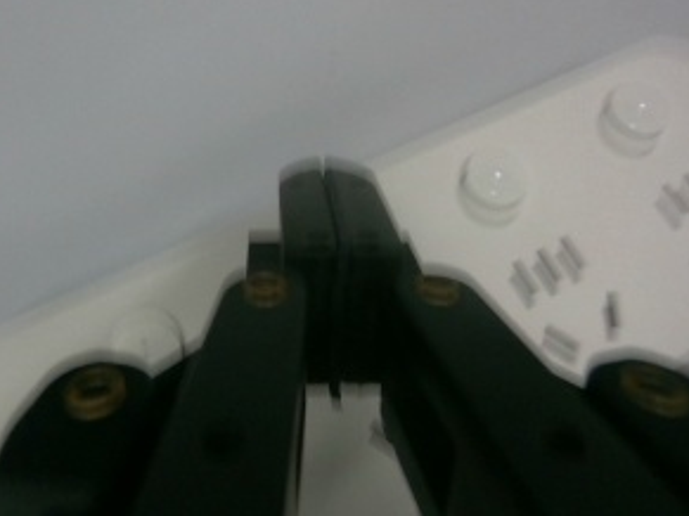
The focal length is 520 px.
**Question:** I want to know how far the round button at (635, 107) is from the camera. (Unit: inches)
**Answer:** 4.9 inches from the camera.

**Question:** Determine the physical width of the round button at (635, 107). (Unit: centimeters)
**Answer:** Around 1.5 centimeters across.

